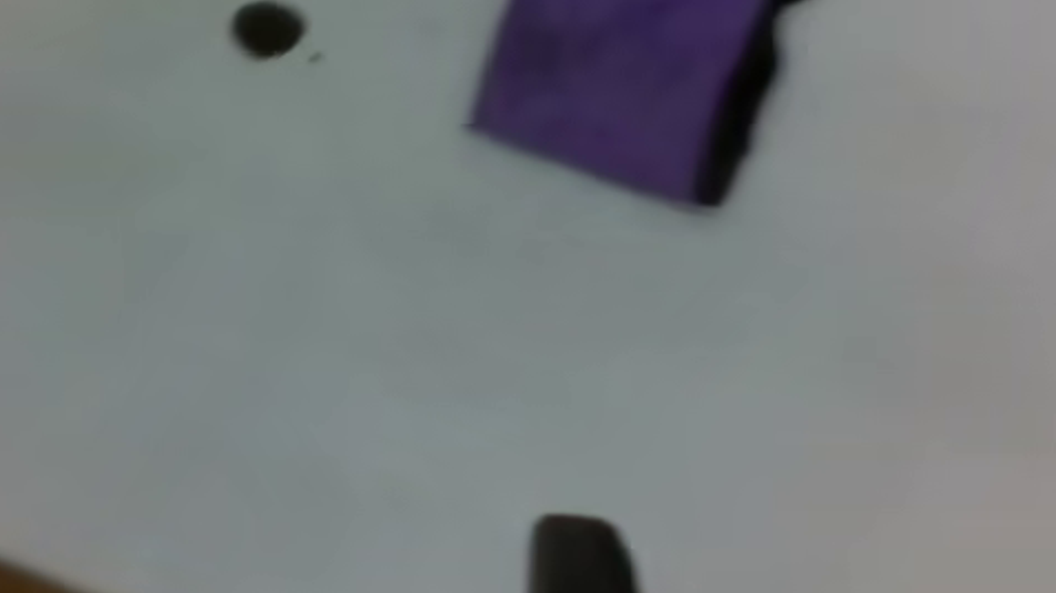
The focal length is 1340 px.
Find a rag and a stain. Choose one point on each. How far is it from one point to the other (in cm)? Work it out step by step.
Rag: pixel (632, 78), depth ≈ 55.8 cm
Stain: pixel (266, 29), depth ≈ 59.5 cm
Offset in the image plane ≈ 15.5 cm
Depth offset = 59.5 − 55.8 = 3.7 cm
Total distance = √(offset in the image plane² + depth offset²) = √(15.5² + 3.7²) = 15.9 cm
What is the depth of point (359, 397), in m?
0.517
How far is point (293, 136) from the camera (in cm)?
57.0
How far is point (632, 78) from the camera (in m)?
0.558
